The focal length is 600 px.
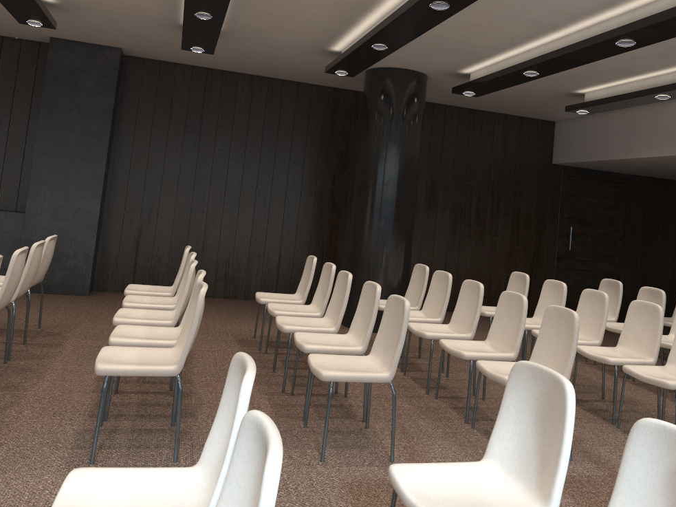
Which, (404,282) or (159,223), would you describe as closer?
(404,282)

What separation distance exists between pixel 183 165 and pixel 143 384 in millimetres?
4247

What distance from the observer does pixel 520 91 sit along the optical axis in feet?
25.2

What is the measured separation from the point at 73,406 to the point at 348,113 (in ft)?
19.2

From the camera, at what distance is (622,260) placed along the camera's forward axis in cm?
1021

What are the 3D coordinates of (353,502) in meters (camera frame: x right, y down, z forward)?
(0.07, 1.19, 3.16)

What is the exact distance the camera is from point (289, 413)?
4288 mm

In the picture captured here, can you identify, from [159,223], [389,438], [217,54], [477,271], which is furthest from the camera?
[477,271]

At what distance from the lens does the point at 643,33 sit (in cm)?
427

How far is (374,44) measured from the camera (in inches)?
208

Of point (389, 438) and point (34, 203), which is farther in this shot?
point (34, 203)

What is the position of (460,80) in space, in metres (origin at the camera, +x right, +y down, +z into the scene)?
(1.55, -2.17, 7.38)

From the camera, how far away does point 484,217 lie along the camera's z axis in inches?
372

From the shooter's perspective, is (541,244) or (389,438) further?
(541,244)

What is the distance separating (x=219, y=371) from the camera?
5.07m

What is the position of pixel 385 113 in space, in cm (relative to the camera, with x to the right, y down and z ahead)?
(57, -167, 708)

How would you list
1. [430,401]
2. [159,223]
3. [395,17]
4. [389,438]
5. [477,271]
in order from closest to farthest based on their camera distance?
[389,438], [395,17], [430,401], [159,223], [477,271]

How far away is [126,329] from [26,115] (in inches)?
192

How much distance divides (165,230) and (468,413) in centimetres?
514

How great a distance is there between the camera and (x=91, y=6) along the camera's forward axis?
572 centimetres

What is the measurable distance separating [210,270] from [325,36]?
381 cm

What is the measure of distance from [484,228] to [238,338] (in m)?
4.75

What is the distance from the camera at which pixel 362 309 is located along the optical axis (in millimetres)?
4599
